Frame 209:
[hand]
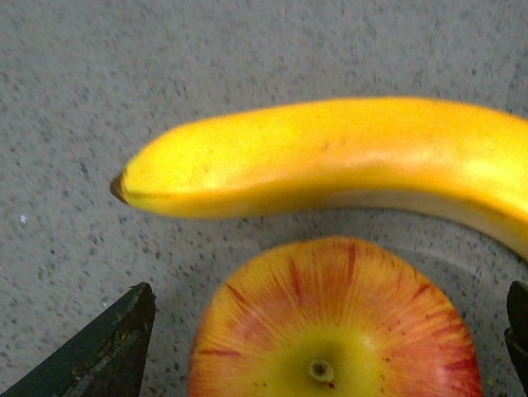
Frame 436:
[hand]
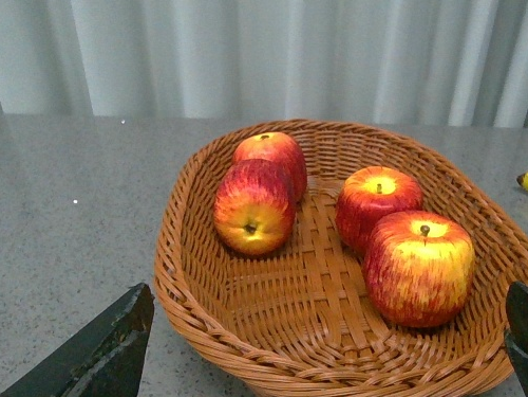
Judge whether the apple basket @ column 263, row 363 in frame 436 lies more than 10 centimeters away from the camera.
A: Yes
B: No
A
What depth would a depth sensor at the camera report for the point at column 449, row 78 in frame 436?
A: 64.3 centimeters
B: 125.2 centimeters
A
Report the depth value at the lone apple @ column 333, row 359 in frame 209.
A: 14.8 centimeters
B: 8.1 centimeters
B
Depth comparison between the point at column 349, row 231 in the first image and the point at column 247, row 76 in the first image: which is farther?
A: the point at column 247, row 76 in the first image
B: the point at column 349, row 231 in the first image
A
